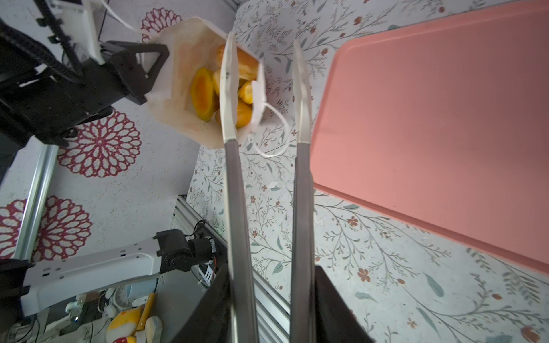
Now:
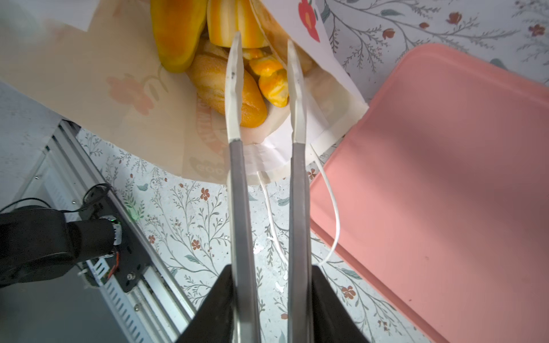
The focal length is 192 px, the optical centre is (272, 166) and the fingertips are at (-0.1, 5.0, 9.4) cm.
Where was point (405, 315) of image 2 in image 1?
[398, 219]
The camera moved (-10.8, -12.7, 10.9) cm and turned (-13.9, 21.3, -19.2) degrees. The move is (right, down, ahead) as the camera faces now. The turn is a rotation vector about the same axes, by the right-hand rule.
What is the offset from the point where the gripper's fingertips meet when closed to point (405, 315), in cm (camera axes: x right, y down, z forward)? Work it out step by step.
Same point in image 1: (398, 219)
Lens distortion: small
Corrected for the turn = (398, 219) rotated by (13.9, -21.3, 19.2) degrees = (298, 189)
Parallax in y = 189 - 315 = -126 px
Pixels from centre = 189 - 166 = 23 px
Depth = (focal length * move down - pixels from centre * move ahead) / parallax = (192 * (-12.7) - 23 * 10.9) / (-126) = (-2438.4 - 250.7) / (-126) = -2689.1 / (-126) = 21.3 cm
Right of the camera: about 14.7 cm
Down from the camera: about 15.5 cm
Offset = (right, down, depth) - fingertips = (14.7, 15.5, 21.3) - (-0.1, 5.0, 9.4) = (14.8, 10.5, 11.9) cm
Between the fingers? no
